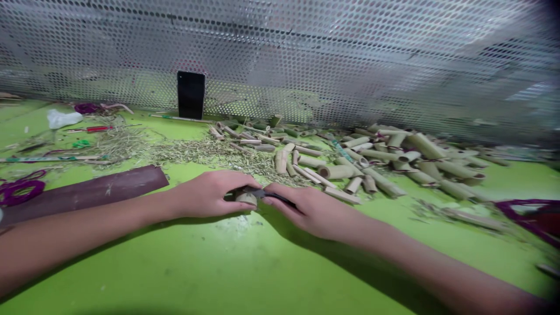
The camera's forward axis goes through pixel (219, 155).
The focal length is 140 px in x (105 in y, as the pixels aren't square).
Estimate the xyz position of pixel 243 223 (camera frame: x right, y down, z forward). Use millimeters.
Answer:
(37, 141, 216)

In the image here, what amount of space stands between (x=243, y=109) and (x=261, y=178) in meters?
0.321

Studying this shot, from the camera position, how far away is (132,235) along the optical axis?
183 mm

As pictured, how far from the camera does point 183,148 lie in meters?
0.339

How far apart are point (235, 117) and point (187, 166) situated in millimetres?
277

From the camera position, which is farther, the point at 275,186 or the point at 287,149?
the point at 287,149

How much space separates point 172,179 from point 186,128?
0.728ft

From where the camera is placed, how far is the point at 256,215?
22.8 cm

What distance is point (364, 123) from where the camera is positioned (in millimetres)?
483

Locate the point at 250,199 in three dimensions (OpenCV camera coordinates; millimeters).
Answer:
(48, 90, 215)

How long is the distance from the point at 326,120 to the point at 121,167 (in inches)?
24.80

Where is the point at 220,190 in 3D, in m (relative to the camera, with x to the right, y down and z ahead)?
(0.002, 0.064, 0.189)

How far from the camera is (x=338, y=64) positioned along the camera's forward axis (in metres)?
0.324

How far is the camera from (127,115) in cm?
43.0

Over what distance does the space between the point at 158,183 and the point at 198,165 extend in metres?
0.091

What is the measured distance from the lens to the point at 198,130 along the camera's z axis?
0.410 meters

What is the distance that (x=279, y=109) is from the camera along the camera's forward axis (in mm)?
447

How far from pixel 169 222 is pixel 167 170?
12.3 cm

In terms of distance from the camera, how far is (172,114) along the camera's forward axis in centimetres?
45.7
